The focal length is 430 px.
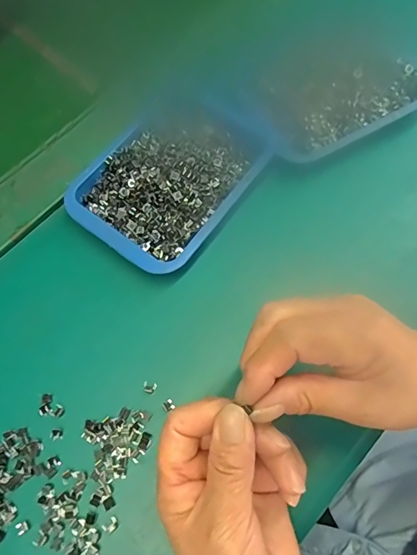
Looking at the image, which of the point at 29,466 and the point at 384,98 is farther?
the point at 384,98

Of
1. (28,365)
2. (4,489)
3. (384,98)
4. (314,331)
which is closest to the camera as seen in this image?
(314,331)

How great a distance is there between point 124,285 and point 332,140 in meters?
0.21

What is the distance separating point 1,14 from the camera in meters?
0.76

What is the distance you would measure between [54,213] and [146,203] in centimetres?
8.9

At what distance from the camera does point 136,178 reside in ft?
1.14

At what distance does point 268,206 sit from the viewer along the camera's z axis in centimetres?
34.8

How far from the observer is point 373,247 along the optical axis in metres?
0.34

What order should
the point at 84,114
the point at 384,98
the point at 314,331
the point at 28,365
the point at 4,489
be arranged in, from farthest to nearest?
the point at 84,114 → the point at 384,98 → the point at 28,365 → the point at 4,489 → the point at 314,331

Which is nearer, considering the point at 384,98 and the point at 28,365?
the point at 28,365

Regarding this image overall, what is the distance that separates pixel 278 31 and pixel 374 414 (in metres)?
0.64

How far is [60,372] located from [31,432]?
47mm

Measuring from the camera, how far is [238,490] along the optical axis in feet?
0.66

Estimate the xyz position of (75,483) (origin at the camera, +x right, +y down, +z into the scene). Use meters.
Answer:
(-0.088, 0.137, 0.288)

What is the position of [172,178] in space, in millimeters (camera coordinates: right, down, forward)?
(-29, -79, 343)

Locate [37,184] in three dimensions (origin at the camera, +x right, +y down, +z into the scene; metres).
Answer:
(-0.145, -0.079, 0.368)

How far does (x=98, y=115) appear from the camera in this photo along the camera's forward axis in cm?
39.6

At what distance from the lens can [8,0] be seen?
2.467ft

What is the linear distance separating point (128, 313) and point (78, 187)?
0.365ft

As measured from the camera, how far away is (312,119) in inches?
14.09

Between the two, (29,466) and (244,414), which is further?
(29,466)

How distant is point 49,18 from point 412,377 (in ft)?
2.76

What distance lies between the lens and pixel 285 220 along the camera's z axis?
0.35 metres
